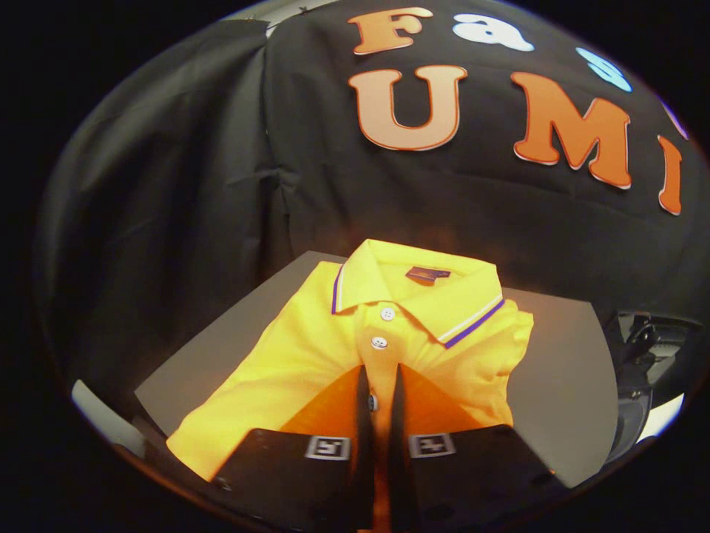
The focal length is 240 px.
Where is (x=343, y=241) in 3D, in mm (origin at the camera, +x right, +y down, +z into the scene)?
(-45, -108, 918)

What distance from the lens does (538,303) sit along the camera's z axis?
0.22 m

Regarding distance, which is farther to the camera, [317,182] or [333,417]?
[317,182]

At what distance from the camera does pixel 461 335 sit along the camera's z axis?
16.4 cm

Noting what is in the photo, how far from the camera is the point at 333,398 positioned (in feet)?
0.33

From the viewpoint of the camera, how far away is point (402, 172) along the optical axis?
64.6 cm

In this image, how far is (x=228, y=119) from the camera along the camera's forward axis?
488 millimetres

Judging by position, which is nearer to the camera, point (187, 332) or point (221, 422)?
point (221, 422)

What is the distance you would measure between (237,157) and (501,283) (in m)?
0.92

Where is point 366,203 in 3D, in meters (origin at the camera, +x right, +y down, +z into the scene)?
(0.034, -0.239, 0.771)

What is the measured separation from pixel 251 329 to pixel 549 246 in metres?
0.74

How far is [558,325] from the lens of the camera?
0.596ft

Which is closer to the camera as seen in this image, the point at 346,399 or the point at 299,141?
the point at 346,399

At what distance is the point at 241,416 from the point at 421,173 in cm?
69.9

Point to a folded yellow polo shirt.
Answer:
(316, 348)

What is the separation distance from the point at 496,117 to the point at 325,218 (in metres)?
0.69

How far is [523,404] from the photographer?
0.12 m

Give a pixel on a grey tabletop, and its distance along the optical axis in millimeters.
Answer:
(558, 384), 123 millimeters

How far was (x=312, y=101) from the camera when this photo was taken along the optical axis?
23.41 inches
